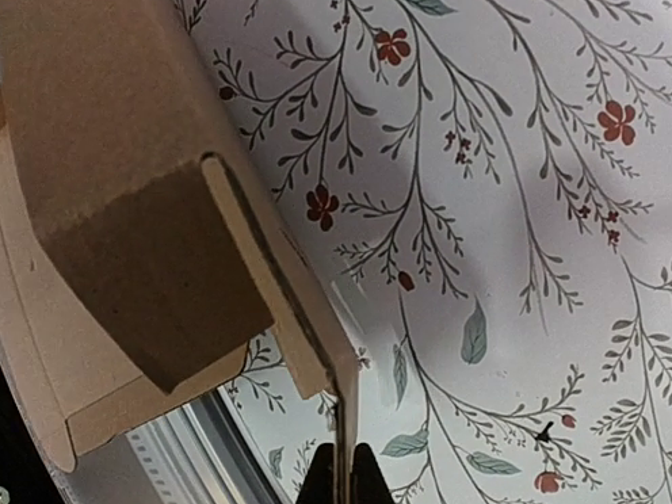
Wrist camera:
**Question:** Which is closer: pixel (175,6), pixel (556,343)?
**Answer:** pixel (556,343)

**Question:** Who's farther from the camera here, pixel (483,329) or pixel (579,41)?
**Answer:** pixel (483,329)

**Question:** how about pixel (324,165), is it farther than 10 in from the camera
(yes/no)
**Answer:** no

